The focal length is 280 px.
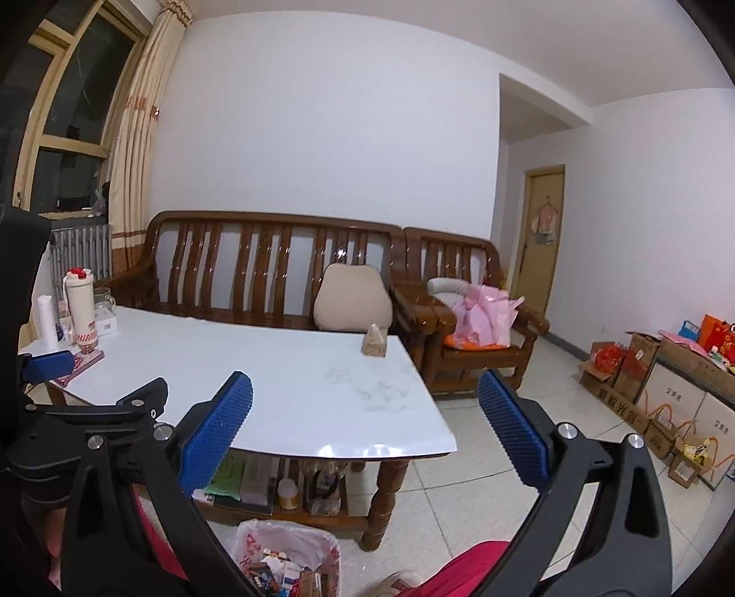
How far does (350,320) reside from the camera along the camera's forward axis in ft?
4.689

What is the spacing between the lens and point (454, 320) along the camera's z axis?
114.0 centimetres

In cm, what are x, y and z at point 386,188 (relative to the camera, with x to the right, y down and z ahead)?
(11.5, -66.5, 167.7)

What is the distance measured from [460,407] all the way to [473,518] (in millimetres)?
721

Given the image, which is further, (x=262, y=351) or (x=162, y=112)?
(x=162, y=112)

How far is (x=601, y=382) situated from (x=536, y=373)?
53.8 cm

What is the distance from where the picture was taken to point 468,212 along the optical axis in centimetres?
179.6

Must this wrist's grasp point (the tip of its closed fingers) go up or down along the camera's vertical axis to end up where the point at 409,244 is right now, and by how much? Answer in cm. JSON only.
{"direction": "up", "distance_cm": 33.5}

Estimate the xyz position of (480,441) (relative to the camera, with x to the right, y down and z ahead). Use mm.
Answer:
(504, 661, 1078)

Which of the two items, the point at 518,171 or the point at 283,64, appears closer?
the point at 283,64

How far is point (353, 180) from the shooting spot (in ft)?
5.372

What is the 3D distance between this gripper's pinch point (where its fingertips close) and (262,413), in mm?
387

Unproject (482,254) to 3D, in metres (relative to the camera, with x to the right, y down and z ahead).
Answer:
(0.786, -0.276, 1.824)

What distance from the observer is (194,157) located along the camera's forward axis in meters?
1.422

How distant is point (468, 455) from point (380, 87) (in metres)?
2.122

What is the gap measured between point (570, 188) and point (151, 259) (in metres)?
3.691

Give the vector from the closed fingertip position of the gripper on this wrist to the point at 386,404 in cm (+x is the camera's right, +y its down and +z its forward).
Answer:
(3.3, 17.0, 37.5)

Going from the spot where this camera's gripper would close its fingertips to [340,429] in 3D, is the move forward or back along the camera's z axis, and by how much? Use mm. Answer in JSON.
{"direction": "forward", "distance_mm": 291}

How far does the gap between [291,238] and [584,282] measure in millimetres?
2571

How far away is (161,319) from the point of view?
702mm

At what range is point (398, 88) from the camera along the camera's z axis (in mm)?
1511

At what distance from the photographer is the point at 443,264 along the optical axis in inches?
69.43

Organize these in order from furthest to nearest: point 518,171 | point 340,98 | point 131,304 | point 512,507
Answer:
point 518,171
point 340,98
point 131,304
point 512,507

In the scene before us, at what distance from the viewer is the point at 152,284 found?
1429 mm

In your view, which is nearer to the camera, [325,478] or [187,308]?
[325,478]

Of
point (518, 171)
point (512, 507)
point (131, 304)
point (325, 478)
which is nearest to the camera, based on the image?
point (325, 478)

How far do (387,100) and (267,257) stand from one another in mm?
1273
